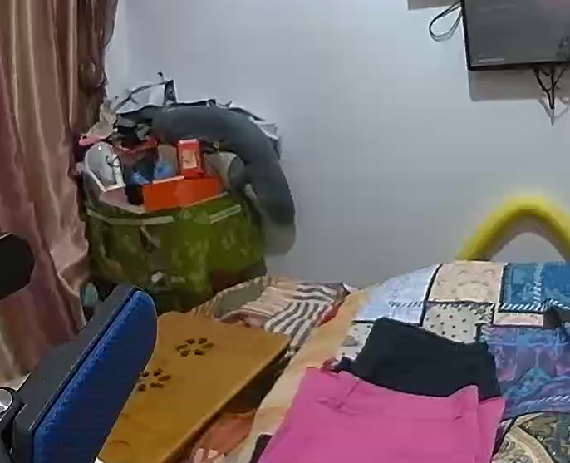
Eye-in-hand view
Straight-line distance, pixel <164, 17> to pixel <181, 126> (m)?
Approximately 0.604 metres
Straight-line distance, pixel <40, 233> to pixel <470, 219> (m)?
Approximately 1.517 metres
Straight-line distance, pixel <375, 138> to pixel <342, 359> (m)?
Approximately 1.111 metres
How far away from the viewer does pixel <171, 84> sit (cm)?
Approximately 205.0 centimetres
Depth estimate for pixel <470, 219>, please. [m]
Approximately 1.629 metres
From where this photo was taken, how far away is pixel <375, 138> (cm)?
Approximately 172.2 centimetres
